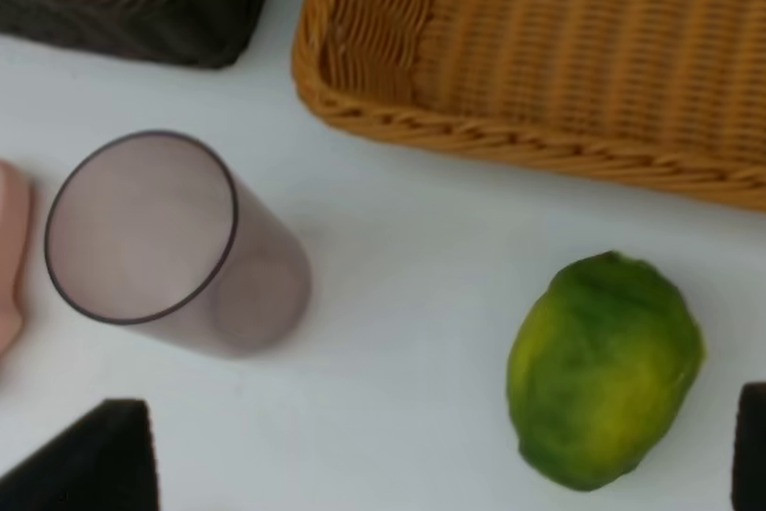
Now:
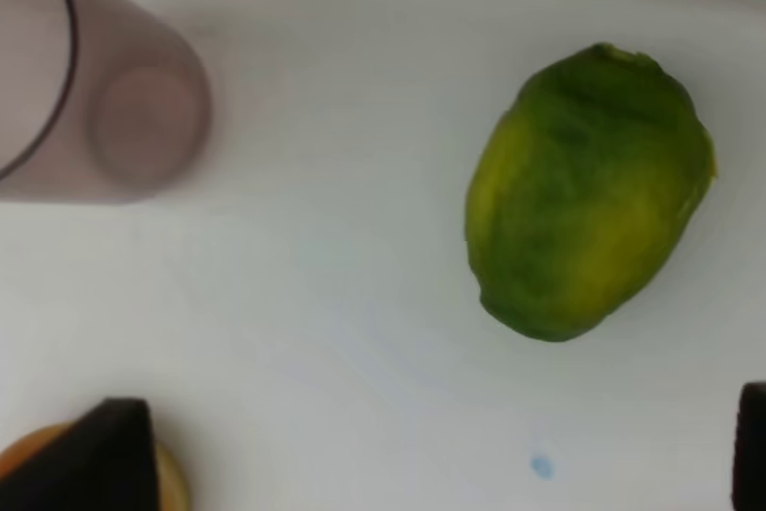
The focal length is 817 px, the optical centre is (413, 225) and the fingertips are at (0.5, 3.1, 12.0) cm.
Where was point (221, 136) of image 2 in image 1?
[314, 312]
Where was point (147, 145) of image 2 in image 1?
[262, 310]
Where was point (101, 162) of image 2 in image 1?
[217, 326]
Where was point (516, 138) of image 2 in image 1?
[547, 315]
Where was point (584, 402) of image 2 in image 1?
out of view
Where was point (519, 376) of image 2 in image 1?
out of view
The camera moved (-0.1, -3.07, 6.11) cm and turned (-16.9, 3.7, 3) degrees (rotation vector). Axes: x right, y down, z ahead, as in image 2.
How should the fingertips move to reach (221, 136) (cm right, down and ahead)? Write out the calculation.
Same point in image 1: (314, 312)
Lens distortion: small
Corrected for the turn = (314, 312) rotated by (16.9, -3.7, -3) degrees = (257, 75)
Disparity in y = 75 - 136 = -61 px
Pixels from centre = 75 - 225 = -150 px
Depth = (focal length * move down - pixels from centre * move ahead) / disparity = (817 * (-3.07) - (-150) * 6.11) / (-61) = (-2508.19 - (-916.5)) / (-61) = -1591.69 / (-61) = 26.1 cm
Right of the camera = (x - centre x) * depth / focal length = (221 - 413) * 26.1 / 817 = -6.1 cm
Down from the camera = (y - centre y) * depth / focal length = (136 - 225) * 26.1 / 817 = -2.8 cm
Offset = (right, down, depth) - fingertips = (-6.1, -2.8, 26.1) - (0.5, 3.1, 12.0) = (-6.6, -5.9, 14.1) cm
Between the fingers? no
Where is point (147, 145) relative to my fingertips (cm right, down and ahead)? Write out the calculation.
Same point in image 1: (262, 310)
Lens distortion: small
Corrected for the turn = (262, 310) rotated by (16.9, -3.7, -3) degrees = (203, 76)
Disparity in y = 76 - 145 = -69 px
Pixels from centre = 76 - 225 = -149 px
Depth = (focal length * move down - pixels from centre * move ahead) / disparity = (817 * (-3.07) - (-149) * 6.11) / (-69) = (-2508.19 - (-910.39)) / (-69) = -1597.8 / (-69) = 23.2 cm
Right of the camera = (x - centre x) * depth / focal length = (147 - 413) * 23.2 / 817 = -7.6 cm
Down from the camera = (y - centre y) * depth / focal length = (145 - 225) * 23.2 / 817 = -2.3 cm
Offset = (right, down, depth) - fingertips = (-7.6, -2.3, 23.2) - (0.5, 3.1, 12.0) = (-8.1, -5.4, 11.2) cm
Between the fingers? no
